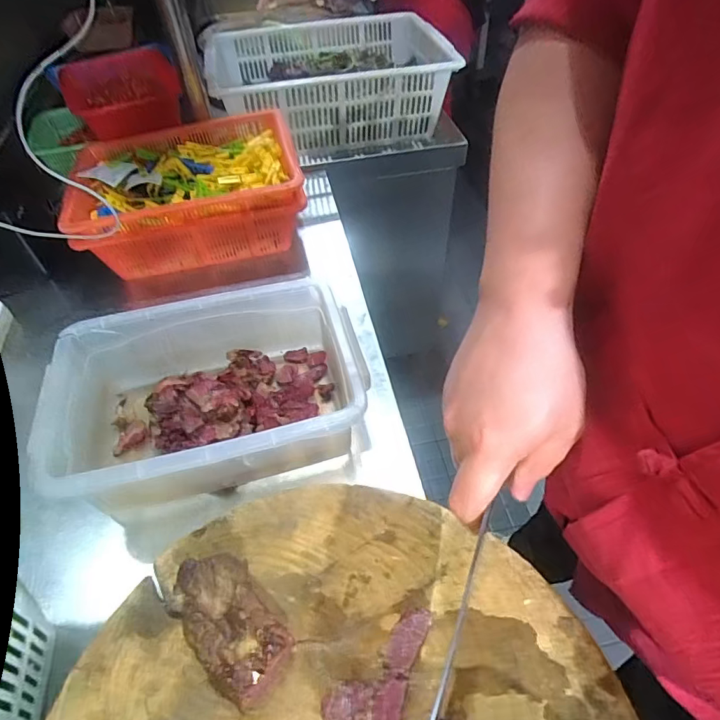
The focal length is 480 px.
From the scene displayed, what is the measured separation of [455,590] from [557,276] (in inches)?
10.28

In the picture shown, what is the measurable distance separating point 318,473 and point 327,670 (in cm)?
21.9

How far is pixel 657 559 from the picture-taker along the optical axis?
253 mm

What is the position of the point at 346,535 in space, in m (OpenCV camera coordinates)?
(-0.011, 0.152, 0.419)

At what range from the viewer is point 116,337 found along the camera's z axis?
583 mm

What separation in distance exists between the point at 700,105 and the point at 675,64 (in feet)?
0.077

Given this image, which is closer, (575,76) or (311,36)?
(575,76)

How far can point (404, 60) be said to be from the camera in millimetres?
1179

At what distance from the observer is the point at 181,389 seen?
62.1cm

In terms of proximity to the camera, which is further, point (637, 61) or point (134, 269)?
point (134, 269)

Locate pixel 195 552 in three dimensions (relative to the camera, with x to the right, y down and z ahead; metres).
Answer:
(-0.141, 0.164, 0.412)

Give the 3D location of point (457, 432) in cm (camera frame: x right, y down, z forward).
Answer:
(5.8, 4.4, 29.0)

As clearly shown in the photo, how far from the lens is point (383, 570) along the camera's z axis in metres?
0.399

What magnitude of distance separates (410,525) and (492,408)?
7.57 inches

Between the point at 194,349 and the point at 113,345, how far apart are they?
3.71 inches

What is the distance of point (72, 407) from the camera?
20.97 inches

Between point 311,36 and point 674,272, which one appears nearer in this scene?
point 674,272

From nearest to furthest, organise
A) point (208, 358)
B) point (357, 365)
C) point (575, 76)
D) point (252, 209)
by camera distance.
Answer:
point (575, 76) < point (357, 365) < point (208, 358) < point (252, 209)

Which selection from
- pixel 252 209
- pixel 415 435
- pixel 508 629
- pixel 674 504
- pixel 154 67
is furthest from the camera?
pixel 415 435

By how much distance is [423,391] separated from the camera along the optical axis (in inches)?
61.97

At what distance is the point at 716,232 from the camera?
192 millimetres

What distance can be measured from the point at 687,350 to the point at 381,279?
66.62 inches

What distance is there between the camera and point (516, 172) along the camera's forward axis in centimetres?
30.2
